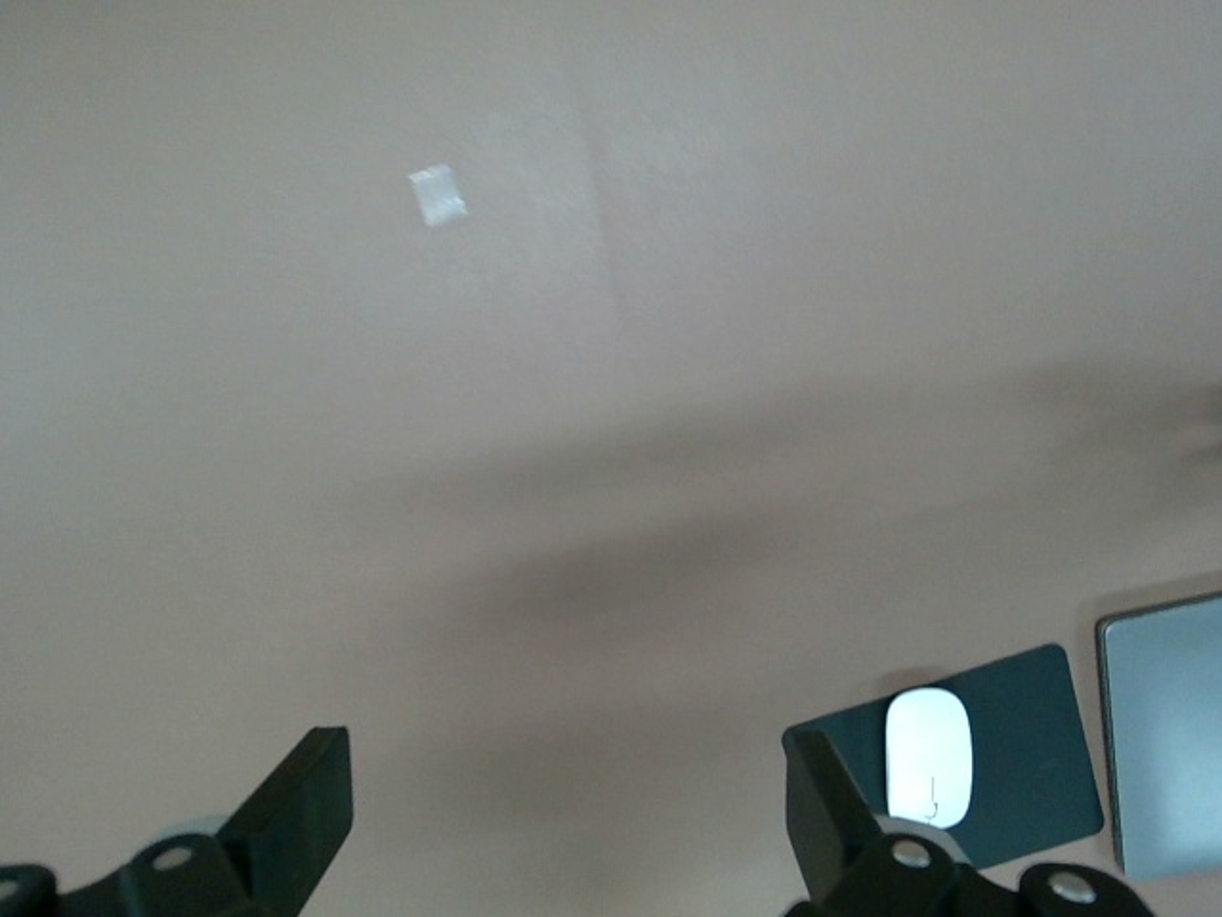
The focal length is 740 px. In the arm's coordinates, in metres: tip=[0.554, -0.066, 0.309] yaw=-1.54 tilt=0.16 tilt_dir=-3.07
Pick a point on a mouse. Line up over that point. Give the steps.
Mouse: at (927, 717)
Where the gripper would land: (596, 445)
Error right in the image ≈ 0.219 m
Error up in the image ≈ -0.192 m
Image right, in the arm's axes = (cos(yaw), sin(yaw)) = (cos(-1.54), sin(-1.54)) = (0.031, -1.000)
Image up, in the arm's axes = (-sin(yaw), cos(yaw)) = (1.000, 0.031)
Move = error right × image right + error up × image up = 0.219 × (0.031, -1.000) + (-0.192) × (1.000, 0.031) = (-0.185, -0.225) m
New position = tip + move = (0.554, -0.066) + (-0.185, -0.225) = (0.369, -0.291) m
Length of the move = √((-0.185)² + (-0.225)²) = 0.291 m
Lined up before the move (within 0.02 m)? 0.291 ≥ 0.02, so no
